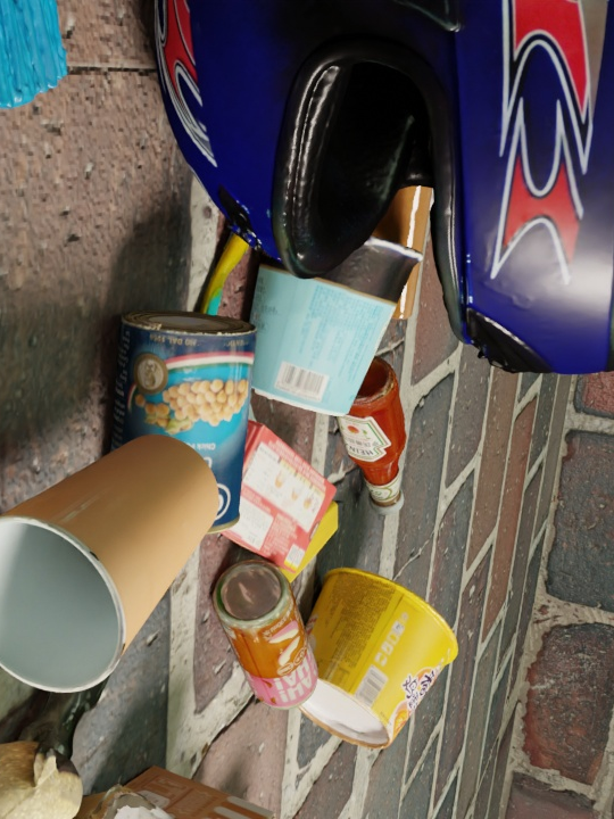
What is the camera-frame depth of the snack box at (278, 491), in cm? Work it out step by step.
Edges: (246, 437), (334, 493)
Real size across the line of sight ≈ 7.6 cm
Size in the image = sqrt((334 - 246)^2 + (493 - 437)^2) = 104 px
Focal length ≈ 1040 px
Depth = focal length * real size / size in the image = 1040 * 7.6 / 104 = 76.0 cm
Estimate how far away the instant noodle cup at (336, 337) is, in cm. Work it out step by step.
Edges: (346, 259), (346, 414)
Real size across the line of sight ≈ 10.6 cm
Size in the image = 414 - 259 = 155 px
Depth = focal length * real size / size in the image = 1040 * 10.6 / 155 = 71.1 cm
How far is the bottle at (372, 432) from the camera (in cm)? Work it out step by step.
Edges: (373, 359), (396, 506)
Real size across the line of sight ≈ 13.7 cm
Size in the image = sqrt((396 - 373)^2 + (506 - 359)^2) = 149 px
Depth = focal length * real size / size in the image = 1040 * 13.7 / 149 = 95.6 cm
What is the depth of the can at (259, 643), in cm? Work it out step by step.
Edges: (240, 562), (290, 708)
Real size across the line of sight ≈ 11.8 cm
Size in the image = sqrt((290 - 240)^2 + (708 - 562)^2) = 154 px
Depth = focal length * real size / size in the image = 1040 * 11.8 / 154 = 79.7 cm
